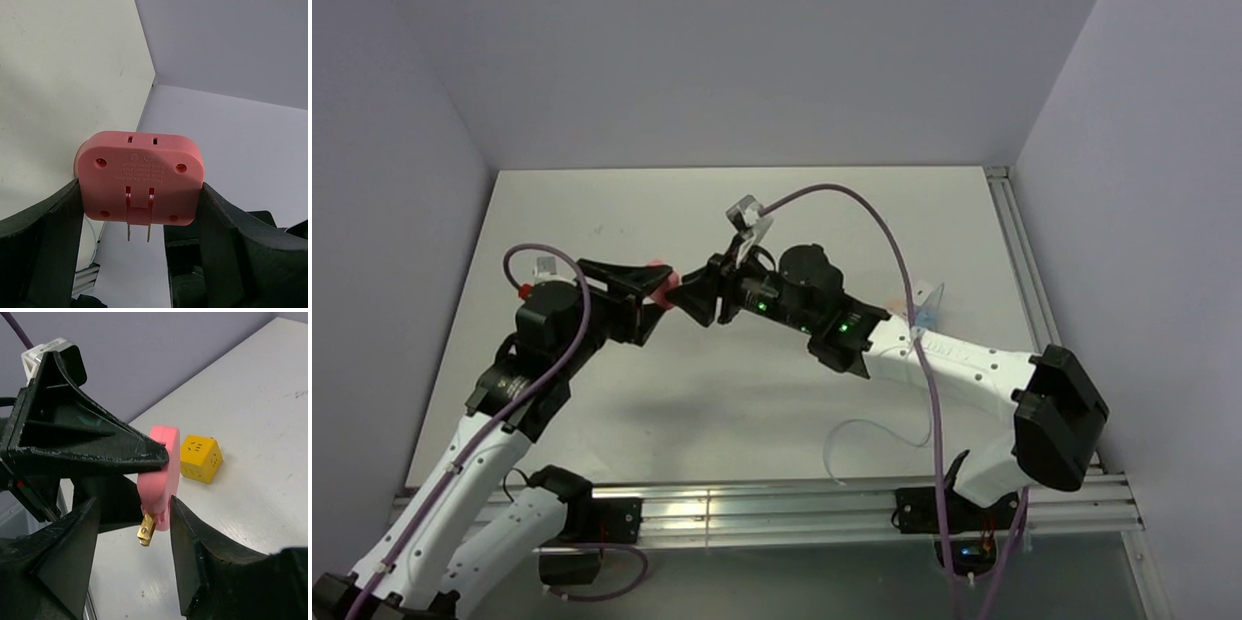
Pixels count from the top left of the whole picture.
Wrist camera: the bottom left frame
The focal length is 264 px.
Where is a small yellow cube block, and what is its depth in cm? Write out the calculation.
Pixel: (201, 458)
Opposite edges: (197, 480), (204, 436)
Apparent span = sqrt((204 - 197)^2 + (480 - 436)^2) = 45 px
Actual span ≈ 7.9 cm
Depth = focal length * actual span / apparent span = 264 * 7.9 / 45 = 46.3 cm
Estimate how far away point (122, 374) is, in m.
0.606
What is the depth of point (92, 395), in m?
0.607
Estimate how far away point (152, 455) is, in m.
0.148
